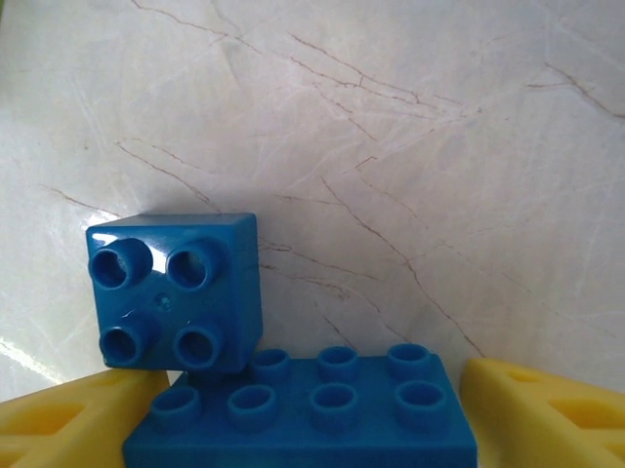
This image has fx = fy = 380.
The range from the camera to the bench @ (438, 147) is 8.4cm.
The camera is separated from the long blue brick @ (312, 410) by 7.0cm.
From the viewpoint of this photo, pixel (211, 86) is 8.7cm away.
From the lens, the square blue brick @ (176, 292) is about 7.8cm away.
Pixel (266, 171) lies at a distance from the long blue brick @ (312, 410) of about 5.2cm.
